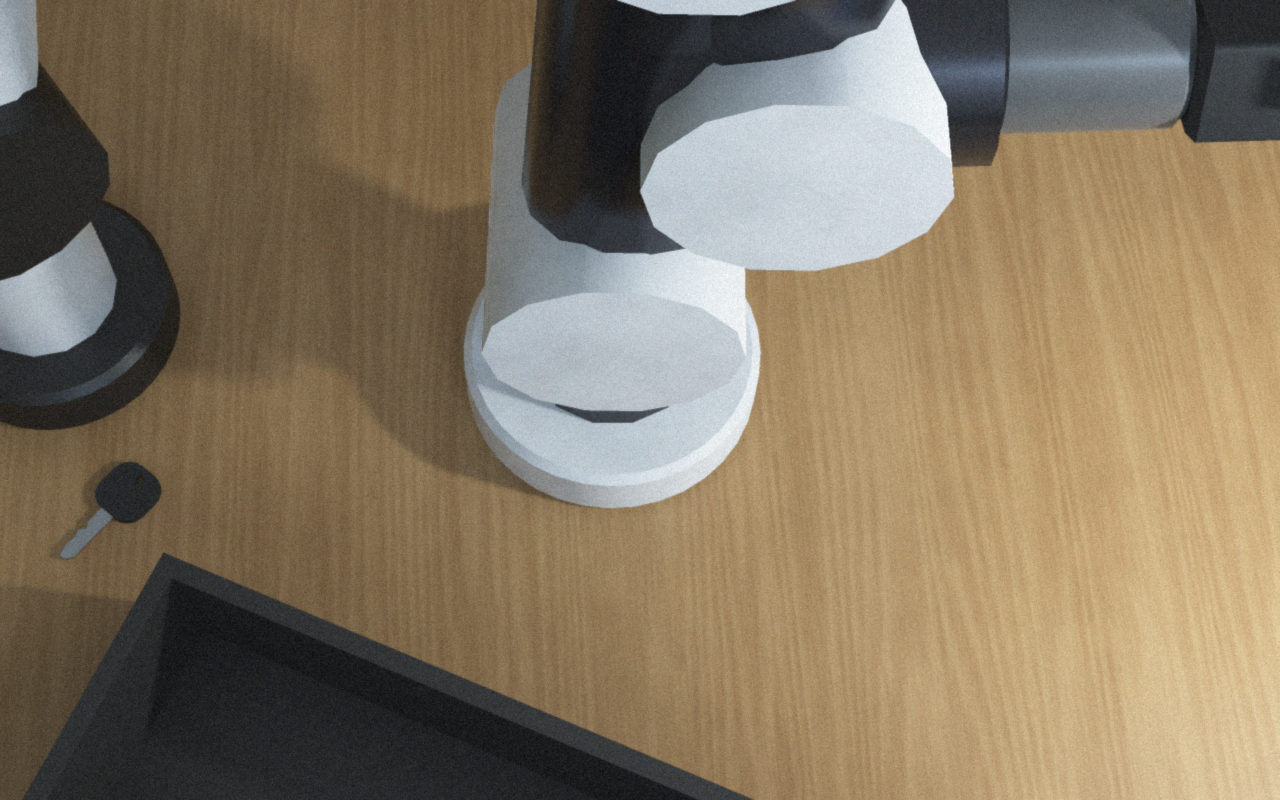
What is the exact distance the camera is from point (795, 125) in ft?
1.919

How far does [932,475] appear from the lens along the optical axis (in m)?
0.872

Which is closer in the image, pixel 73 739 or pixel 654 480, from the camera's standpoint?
pixel 73 739

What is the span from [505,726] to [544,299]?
0.603ft

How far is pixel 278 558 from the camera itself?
33.24 inches

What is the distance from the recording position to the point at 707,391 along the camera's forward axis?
768 millimetres

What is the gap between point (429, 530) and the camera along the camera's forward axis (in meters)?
0.852

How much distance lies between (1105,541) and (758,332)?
197 millimetres

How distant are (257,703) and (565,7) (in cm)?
37.7

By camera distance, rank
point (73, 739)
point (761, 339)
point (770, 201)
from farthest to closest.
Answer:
point (761, 339) > point (73, 739) > point (770, 201)

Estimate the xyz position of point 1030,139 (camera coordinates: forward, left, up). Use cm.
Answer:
(95.8, -20.8, 13.9)

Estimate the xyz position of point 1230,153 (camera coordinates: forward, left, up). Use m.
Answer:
(0.958, -0.315, 0.131)

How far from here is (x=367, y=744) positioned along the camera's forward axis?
2.639 feet

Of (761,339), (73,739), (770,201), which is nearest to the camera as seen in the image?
(770,201)

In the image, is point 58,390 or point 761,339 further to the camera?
point 761,339

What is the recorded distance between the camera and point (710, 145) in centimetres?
59.6

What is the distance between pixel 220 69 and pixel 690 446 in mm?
342

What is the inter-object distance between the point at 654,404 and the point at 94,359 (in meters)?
0.273

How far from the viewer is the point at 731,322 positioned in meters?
0.716

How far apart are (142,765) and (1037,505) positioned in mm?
433

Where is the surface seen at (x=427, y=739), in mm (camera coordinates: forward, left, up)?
(806, 95, -152)

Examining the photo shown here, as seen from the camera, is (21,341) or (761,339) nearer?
(21,341)

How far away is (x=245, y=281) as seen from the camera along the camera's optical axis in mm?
907
